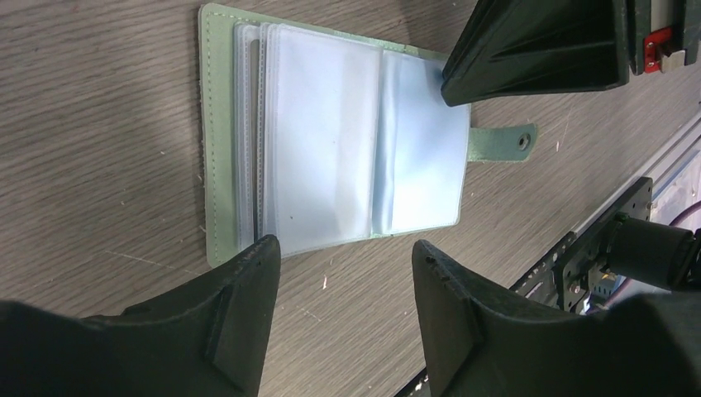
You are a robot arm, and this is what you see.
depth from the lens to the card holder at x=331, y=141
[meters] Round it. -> 0.16 m or so.
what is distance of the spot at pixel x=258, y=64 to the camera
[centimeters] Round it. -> Estimated at 14 cm.
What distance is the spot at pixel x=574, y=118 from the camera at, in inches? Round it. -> Approximately 12 in.
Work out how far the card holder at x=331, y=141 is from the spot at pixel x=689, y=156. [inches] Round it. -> It comes to 24 in.
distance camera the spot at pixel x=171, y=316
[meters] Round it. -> It's about 0.07 m away.
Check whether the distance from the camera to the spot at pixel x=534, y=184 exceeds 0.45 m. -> no
